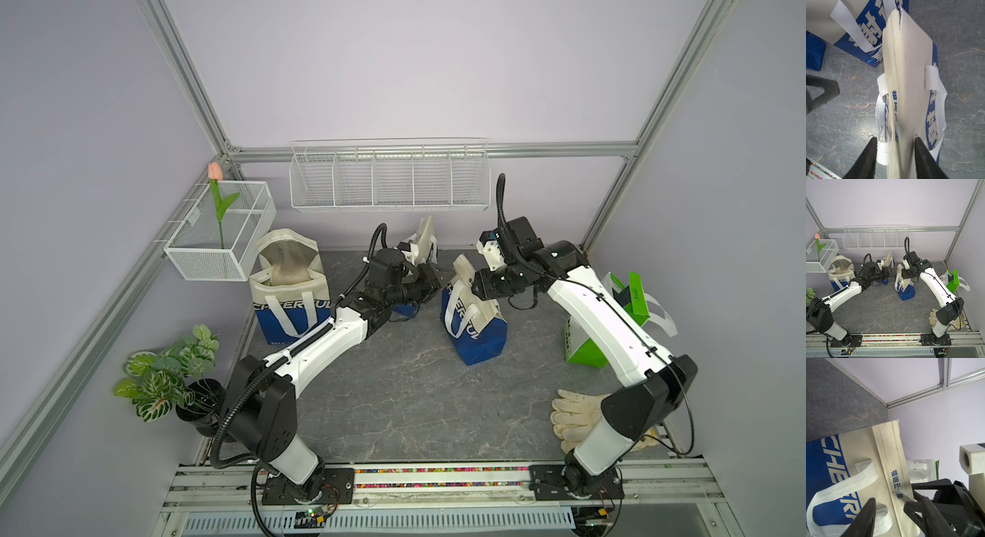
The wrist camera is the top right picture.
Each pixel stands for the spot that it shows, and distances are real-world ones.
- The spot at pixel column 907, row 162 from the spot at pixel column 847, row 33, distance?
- 20.6 centimeters
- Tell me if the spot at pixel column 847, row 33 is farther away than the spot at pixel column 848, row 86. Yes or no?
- no
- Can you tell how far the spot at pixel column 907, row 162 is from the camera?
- 8.1 centimeters
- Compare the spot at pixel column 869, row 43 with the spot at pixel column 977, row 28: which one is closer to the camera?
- the spot at pixel column 869, row 43
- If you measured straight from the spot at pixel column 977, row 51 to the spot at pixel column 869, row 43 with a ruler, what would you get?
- 32.1 centimeters
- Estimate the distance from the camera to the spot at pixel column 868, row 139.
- 36.2 centimeters
